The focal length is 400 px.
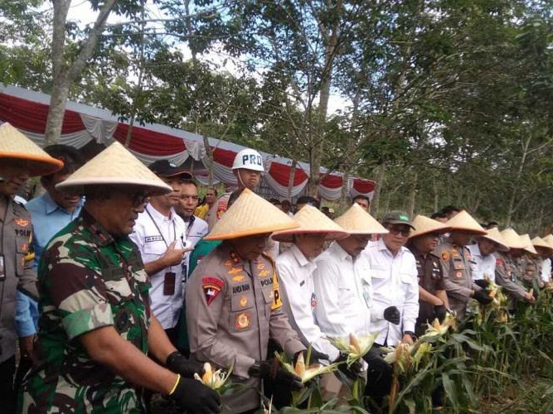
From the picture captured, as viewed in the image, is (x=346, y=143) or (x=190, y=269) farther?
(x=346, y=143)

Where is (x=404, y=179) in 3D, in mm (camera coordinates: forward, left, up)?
(13634, -4342, 945)

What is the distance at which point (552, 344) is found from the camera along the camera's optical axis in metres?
4.74

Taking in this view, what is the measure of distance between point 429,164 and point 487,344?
449 centimetres

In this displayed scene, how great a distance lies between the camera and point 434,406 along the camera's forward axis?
2912 millimetres

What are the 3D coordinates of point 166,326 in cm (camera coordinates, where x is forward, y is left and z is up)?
(254, 70, -76)

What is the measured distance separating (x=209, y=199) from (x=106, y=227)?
6.67 meters

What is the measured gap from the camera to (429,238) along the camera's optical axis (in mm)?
3723

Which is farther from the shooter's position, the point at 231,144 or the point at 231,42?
the point at 231,144

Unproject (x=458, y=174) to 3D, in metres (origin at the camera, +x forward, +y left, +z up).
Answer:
(8.45, -3.85, 0.69)

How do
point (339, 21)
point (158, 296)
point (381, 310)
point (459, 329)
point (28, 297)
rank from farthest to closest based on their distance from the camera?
point (339, 21) > point (459, 329) > point (381, 310) > point (158, 296) > point (28, 297)

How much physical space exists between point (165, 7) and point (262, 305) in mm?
5398

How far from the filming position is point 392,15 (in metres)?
5.20

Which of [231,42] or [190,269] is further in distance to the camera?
[231,42]

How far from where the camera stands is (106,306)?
1.29 metres

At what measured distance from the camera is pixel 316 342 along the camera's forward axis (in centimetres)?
237

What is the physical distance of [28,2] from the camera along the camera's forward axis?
410 inches

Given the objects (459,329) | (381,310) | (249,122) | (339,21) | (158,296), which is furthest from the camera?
(249,122)

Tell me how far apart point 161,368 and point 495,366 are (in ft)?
11.8

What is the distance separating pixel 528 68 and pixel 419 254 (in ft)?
11.5

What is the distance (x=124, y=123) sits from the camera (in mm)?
7805

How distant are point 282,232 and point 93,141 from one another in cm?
678

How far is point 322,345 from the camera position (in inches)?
94.3
